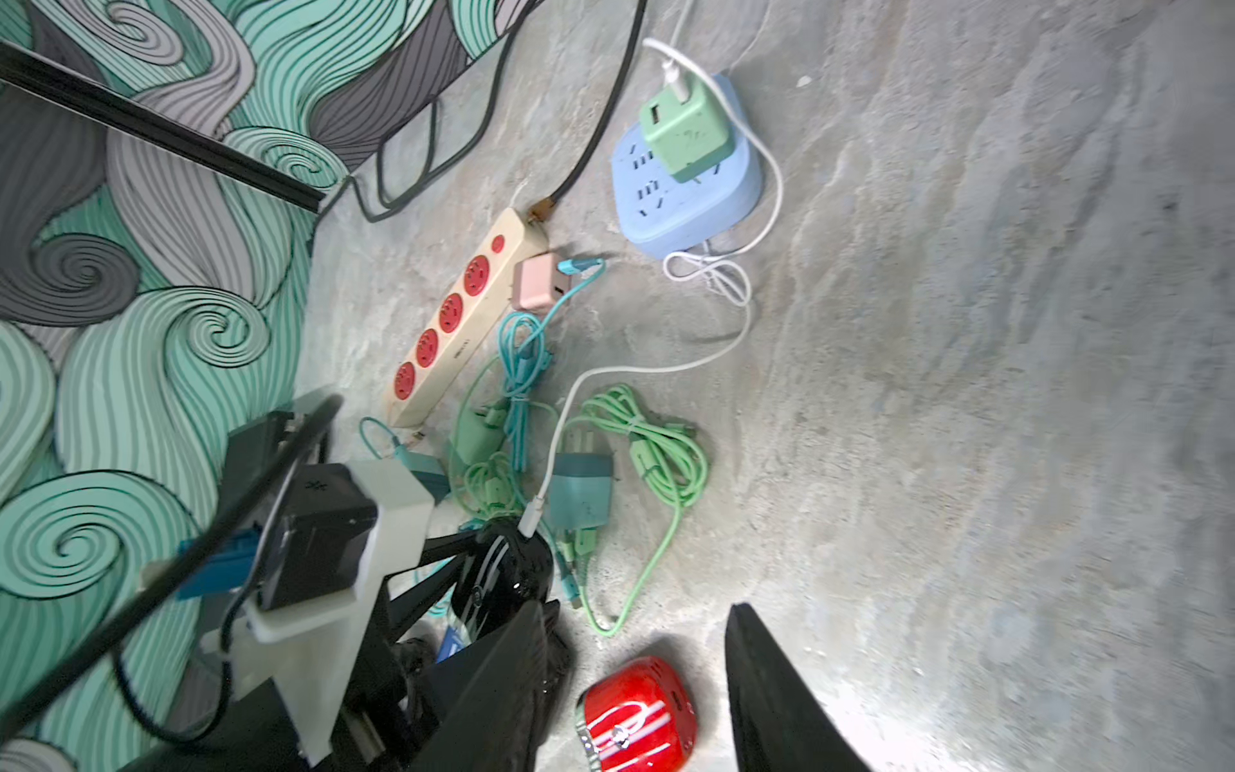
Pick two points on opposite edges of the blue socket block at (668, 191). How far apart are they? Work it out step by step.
True size ≈ 10.4 cm
Edge pixels: (614, 191), (760, 191)
Apparent size = 760 - 614 = 146 px
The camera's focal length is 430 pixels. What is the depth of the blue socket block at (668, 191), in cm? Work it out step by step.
Distance from the camera = focal length × true size / apparent size = 430 × 10.4 / 146 = 30.6 cm
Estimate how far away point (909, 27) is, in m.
0.258
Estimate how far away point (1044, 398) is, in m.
0.197
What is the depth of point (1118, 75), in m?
0.202
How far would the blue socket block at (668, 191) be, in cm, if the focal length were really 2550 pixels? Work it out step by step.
Distance from the camera = focal length × true size / apparent size = 2550 × 10.4 / 146 = 181.6 cm
